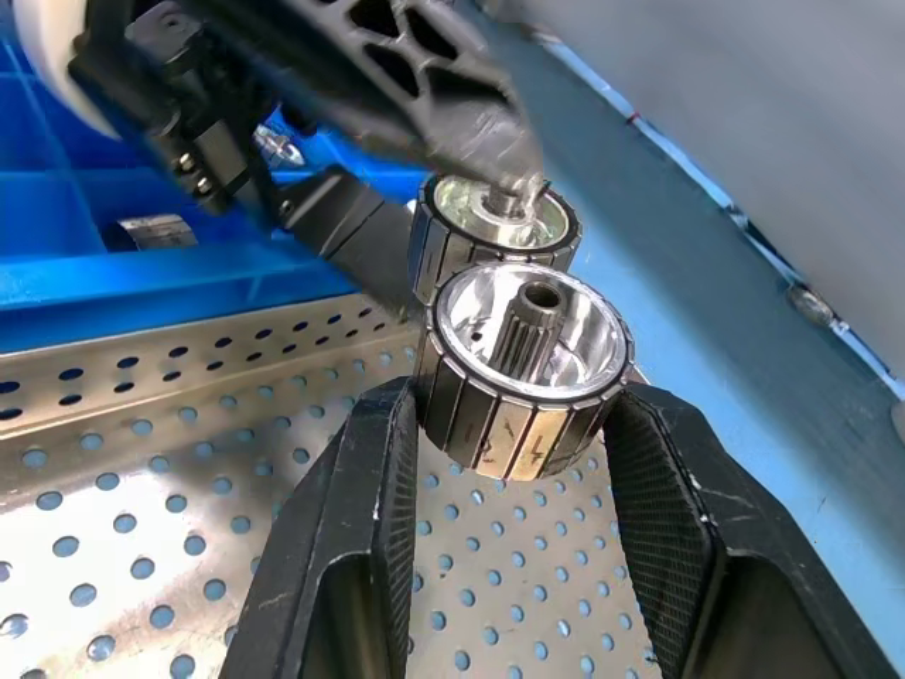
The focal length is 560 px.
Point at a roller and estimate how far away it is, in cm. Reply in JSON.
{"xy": [522, 371], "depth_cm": 8.6}
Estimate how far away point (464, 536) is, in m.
0.21
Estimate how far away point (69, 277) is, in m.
0.14
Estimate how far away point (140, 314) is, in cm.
16.0
